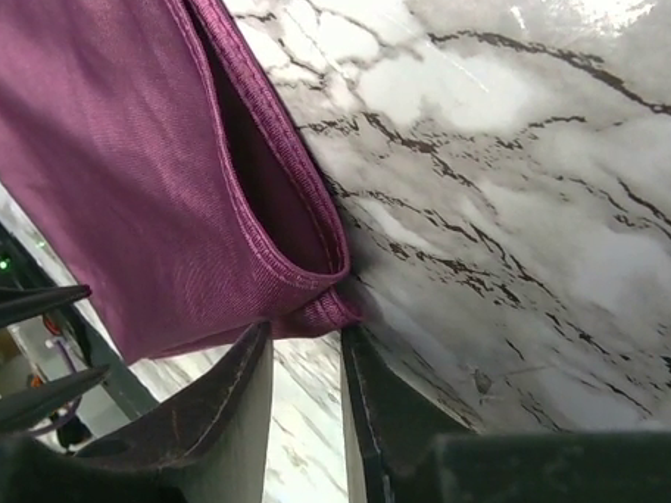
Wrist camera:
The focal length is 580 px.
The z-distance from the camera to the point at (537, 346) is 11 centimeters.
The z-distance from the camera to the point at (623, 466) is 3 centimeters.
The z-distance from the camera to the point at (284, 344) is 19 centimeters.
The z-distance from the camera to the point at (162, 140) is 16 centimeters.
